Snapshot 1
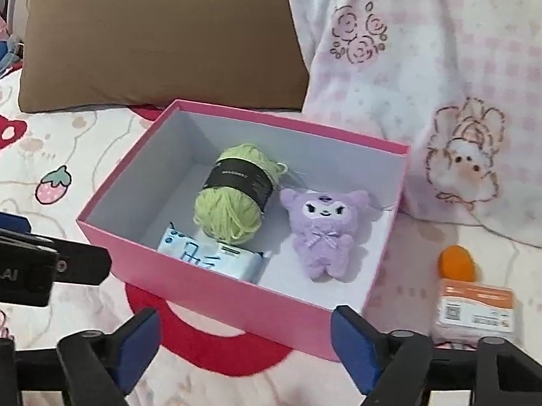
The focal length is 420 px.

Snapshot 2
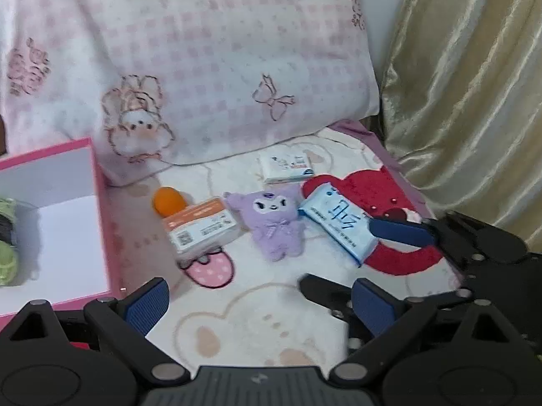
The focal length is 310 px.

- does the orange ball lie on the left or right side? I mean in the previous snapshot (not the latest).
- Right.
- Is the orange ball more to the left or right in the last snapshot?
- Left.
